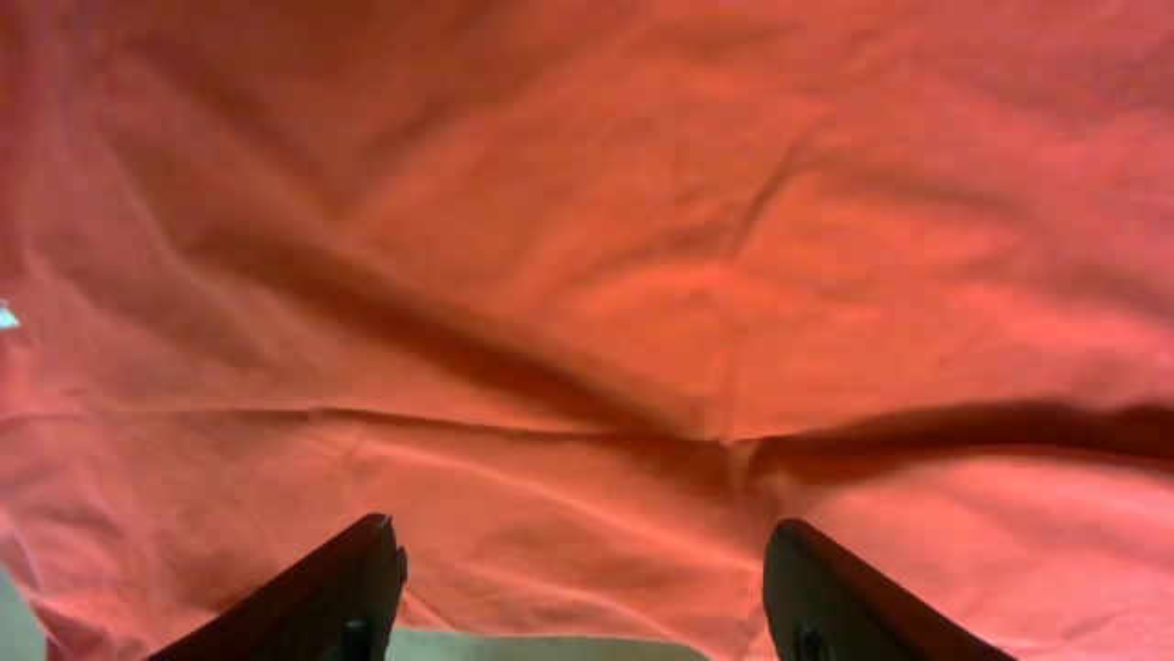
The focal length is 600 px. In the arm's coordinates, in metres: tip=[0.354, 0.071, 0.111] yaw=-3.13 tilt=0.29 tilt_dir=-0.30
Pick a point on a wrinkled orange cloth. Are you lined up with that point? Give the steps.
Wrinkled orange cloth: pixel (454, 256)
Going straight down, the gripper lands at: (678, 319)
Gap right in the picture ≈ -0.083 m
Gap up in the picture ≈ 0.017 m
Picture right, in the arm's axes = (cos(yaw), sin(yaw)) = (cos(-3.13), sin(-3.13)) = (-1.000, -0.012)
Picture up, in the arm's axes = (-sin(yaw), cos(yaw)) = (0.012, -1.000)
Move = gap right × picture right + gap up × picture up = -0.083 × (-1.000, -0.012) + 0.017 × (0.012, -1.000) = (0.083, -0.016) m
New position = tip + move = (0.354, 0.071) + (0.083, -0.016) = (0.437, 0.055) m
Length of the move = √(0.083² + (-0.016)²) = 0.085 m
Lined up (within 0.02 m)? 0.085 ≥ 0.02, so no
